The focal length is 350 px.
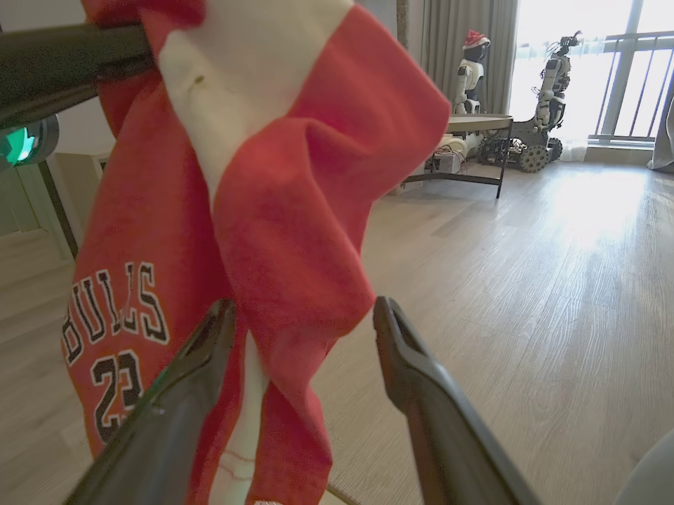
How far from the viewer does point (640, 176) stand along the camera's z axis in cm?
258.4

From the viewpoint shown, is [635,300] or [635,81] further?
[635,81]

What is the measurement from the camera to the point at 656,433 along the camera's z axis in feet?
2.295

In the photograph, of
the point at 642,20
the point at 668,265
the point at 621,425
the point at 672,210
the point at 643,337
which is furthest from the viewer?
the point at 642,20

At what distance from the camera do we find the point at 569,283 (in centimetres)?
123.8

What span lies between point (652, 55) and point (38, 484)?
4.142 meters

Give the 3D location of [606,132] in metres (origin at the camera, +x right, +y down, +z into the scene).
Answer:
(2.240, -1.005, 3.092)

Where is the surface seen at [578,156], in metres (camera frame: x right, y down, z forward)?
(2.015, -0.812, 3.114)

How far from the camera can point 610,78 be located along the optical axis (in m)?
2.964

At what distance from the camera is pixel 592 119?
3.101 metres

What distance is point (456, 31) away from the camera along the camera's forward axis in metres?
3.171

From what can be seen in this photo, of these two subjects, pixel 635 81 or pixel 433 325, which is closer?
pixel 433 325

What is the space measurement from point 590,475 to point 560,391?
0.200 m

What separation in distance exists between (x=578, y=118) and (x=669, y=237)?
6.439 ft

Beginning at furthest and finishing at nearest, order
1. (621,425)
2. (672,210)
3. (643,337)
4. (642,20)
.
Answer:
(642,20) > (672,210) > (643,337) > (621,425)

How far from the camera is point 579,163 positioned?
3105 mm

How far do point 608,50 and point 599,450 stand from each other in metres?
3.420

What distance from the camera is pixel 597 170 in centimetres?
276.5

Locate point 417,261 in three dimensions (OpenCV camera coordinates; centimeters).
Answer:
(31.0, 3.5, 140.4)

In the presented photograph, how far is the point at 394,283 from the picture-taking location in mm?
1245

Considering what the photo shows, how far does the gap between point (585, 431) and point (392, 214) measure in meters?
1.364

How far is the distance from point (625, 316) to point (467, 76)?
2528mm

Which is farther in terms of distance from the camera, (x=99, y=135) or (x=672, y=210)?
(x=672, y=210)
